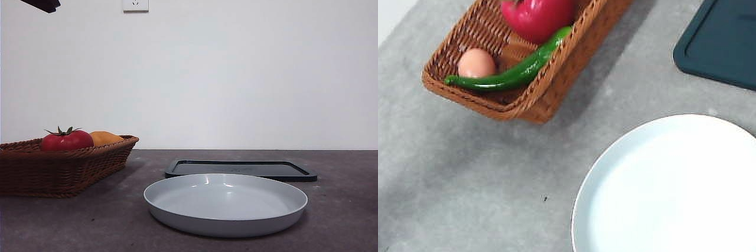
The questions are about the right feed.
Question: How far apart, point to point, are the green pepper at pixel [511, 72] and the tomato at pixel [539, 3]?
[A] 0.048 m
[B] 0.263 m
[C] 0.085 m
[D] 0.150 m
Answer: [C] 0.085 m

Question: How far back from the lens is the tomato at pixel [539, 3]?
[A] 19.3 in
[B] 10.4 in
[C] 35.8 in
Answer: [A] 19.3 in

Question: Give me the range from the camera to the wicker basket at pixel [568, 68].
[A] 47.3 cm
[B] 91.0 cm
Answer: [A] 47.3 cm

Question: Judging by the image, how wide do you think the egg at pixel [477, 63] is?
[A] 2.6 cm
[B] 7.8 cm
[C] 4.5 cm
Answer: [C] 4.5 cm

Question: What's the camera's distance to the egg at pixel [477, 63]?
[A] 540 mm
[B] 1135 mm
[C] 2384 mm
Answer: [A] 540 mm

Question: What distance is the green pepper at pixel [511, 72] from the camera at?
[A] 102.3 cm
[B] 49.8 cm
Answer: [B] 49.8 cm

